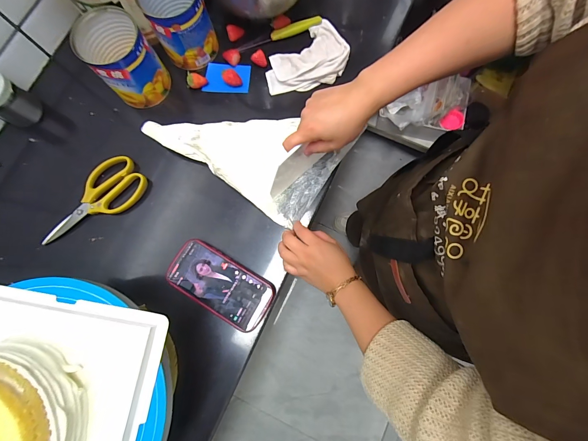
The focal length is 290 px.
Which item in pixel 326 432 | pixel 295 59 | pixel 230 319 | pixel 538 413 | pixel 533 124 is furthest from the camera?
pixel 326 432

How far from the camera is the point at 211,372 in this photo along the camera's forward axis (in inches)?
17.80

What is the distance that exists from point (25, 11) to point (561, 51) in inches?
29.31

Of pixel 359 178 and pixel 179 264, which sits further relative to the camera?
pixel 359 178

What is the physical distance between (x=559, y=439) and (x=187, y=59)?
2.094 feet

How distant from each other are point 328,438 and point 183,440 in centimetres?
93.4

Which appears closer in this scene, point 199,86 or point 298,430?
point 199,86

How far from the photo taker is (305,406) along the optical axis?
1155mm

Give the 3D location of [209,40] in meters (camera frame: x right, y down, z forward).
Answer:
(-0.153, -0.325, 0.513)

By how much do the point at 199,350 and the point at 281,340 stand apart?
76.0 cm

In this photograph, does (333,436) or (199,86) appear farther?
(333,436)

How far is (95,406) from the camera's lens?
11.95 inches

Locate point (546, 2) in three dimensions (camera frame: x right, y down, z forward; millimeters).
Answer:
(222, -192, 251)

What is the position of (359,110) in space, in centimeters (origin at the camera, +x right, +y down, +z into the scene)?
(7.8, -13.2, 34.1)

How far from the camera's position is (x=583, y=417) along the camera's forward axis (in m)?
0.138

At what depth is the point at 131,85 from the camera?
46.9 cm

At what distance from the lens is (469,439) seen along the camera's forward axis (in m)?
0.220

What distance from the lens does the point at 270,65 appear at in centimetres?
52.6

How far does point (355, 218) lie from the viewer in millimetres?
1182

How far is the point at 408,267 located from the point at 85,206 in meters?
0.525

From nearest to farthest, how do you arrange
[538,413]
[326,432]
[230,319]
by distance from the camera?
[538,413] → [230,319] → [326,432]

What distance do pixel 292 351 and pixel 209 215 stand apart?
0.736 m

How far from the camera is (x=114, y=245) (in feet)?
3.743
